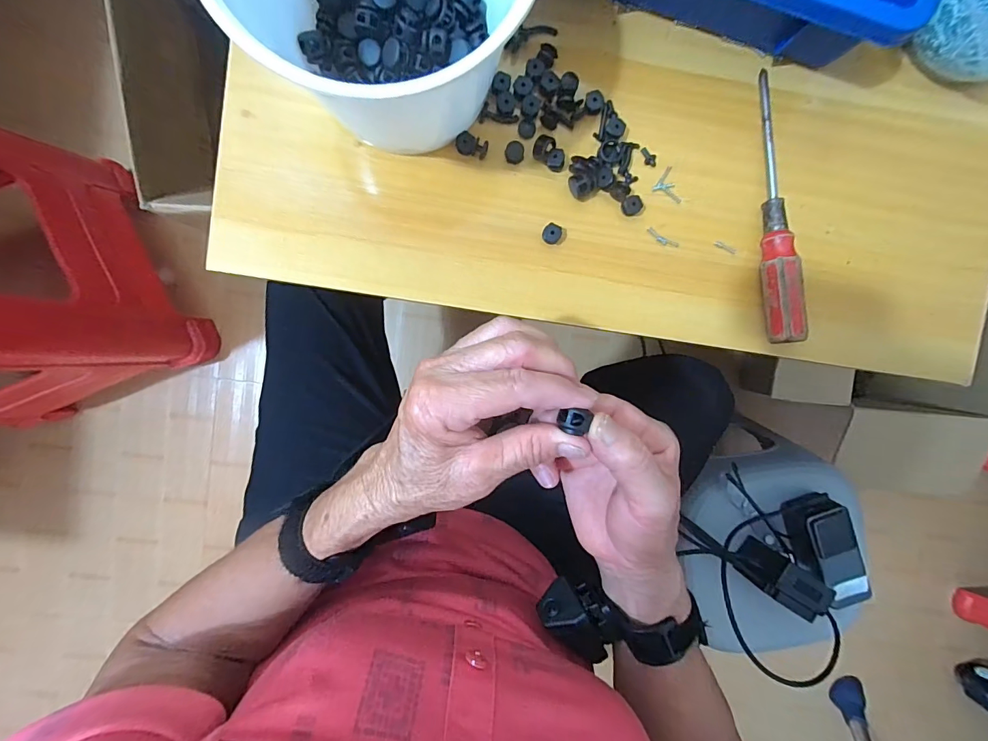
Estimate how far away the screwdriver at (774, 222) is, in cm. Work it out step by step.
Edge pixels: (762, 68), (787, 344)
Physical span across the view ≈ 20.1 cm
Span in pixels = sqrt((787 - 762)^2 + (344 - 68)^2) = 277 px
Focal length ≈ 420 px
Depth = focal length * physical span / span in pixels = 420 * 20.1 / 277 = 30.5 cm
